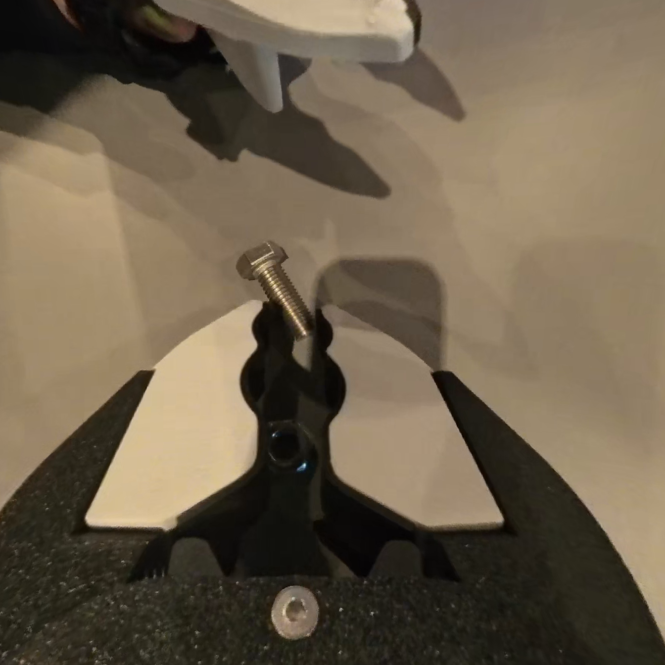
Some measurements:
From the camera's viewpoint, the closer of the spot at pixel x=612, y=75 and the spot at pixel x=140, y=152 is the spot at pixel x=140, y=152.
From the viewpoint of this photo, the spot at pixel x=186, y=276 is six inches away.
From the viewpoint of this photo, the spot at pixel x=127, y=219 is six inches away.
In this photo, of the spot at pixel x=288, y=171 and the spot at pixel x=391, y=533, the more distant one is the spot at pixel x=288, y=171.
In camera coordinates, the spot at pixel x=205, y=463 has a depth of three inches.
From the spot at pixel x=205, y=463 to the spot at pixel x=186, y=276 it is four inches.
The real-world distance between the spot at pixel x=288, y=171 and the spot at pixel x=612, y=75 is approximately six inches.
